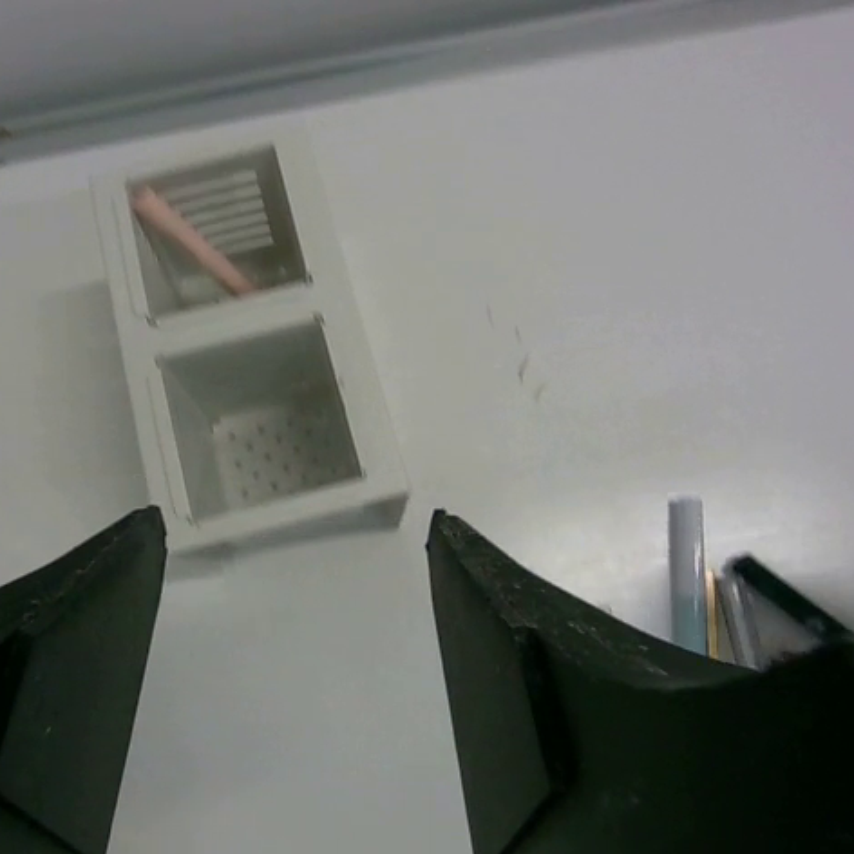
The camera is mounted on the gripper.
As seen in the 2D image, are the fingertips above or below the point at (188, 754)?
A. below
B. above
B.

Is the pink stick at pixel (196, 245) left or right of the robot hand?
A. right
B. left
B.

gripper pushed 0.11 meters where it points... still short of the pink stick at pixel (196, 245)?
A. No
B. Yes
B.

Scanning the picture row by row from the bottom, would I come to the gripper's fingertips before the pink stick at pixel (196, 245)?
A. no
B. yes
B.

